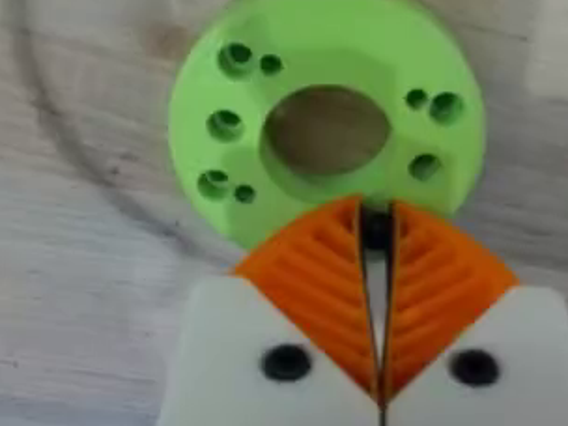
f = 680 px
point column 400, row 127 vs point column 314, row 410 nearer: Point column 314, row 410
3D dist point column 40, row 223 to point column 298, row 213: 8.7cm
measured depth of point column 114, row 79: 20.6cm
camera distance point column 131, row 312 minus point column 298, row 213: 4.2cm
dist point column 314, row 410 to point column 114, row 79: 12.1cm
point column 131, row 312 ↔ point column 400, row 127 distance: 12.3cm
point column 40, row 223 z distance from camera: 23.4cm
